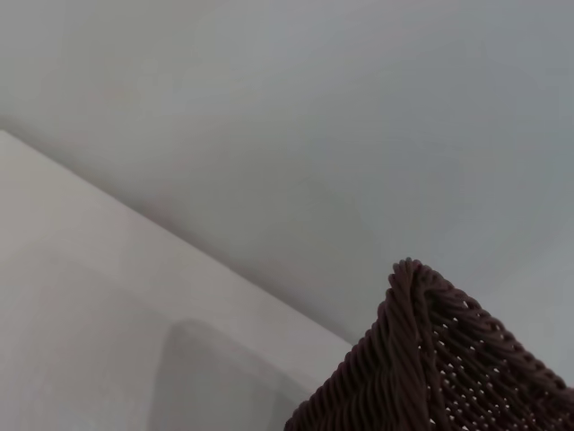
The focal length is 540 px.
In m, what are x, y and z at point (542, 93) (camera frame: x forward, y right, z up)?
(0.359, 0.170, 0.081)

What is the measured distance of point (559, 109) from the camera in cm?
36.7

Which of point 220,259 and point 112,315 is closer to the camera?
point 112,315

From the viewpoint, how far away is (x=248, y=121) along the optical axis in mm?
352

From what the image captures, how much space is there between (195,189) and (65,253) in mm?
106

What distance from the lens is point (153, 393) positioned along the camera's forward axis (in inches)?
11.36

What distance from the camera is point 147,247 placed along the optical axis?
36.4 centimetres

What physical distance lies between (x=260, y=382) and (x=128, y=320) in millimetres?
105

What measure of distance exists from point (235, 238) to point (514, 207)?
0.215 metres

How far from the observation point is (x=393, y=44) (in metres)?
0.327

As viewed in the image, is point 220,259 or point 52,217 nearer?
point 52,217

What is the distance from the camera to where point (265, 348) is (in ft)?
1.300

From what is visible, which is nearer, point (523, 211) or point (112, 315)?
point (112, 315)

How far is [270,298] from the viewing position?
44.7cm

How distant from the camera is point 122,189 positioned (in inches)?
14.78

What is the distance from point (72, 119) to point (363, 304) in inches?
11.14

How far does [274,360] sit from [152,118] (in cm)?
18.9

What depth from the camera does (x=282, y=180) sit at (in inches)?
15.20

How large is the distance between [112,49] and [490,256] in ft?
1.084

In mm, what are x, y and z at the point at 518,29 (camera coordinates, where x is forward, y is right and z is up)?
(329, 142, 112)

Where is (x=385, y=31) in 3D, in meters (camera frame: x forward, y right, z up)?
(0.322, 0.061, 0.109)
